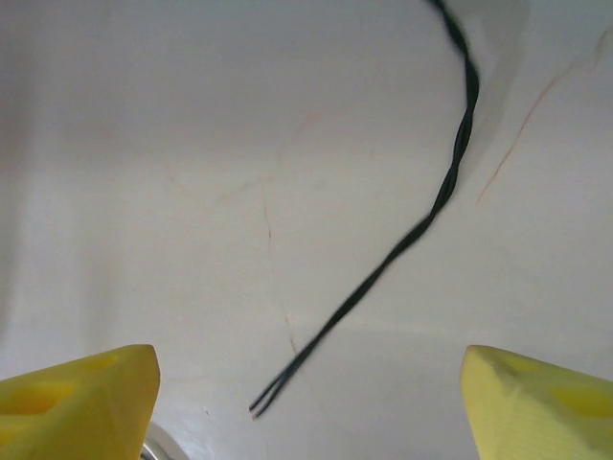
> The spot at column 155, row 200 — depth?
26.7 centimeters
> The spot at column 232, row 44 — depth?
22.4 centimeters
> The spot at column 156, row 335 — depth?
29.2 centimeters
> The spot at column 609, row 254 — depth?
17.7 centimeters
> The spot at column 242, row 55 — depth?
22.3 centimeters
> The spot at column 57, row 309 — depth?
32.9 centimeters
